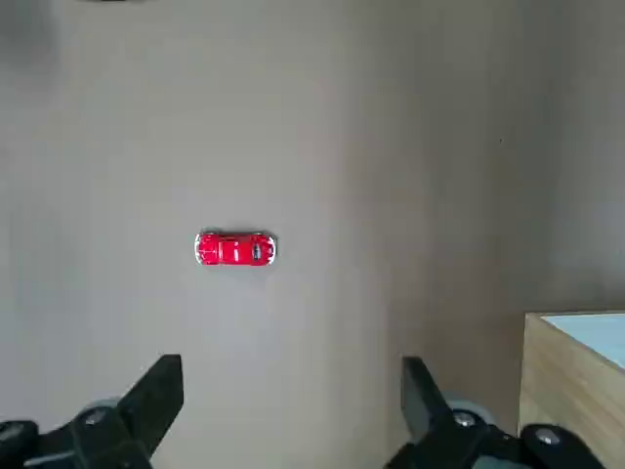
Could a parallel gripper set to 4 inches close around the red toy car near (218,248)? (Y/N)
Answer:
Y.
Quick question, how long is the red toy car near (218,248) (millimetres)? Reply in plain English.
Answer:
The estimated length of the red toy car near (218,248) is 116 millimetres.
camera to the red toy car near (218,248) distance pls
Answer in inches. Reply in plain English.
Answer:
From where the picture was taken, the red toy car near (218,248) is about 21.4 inches away.
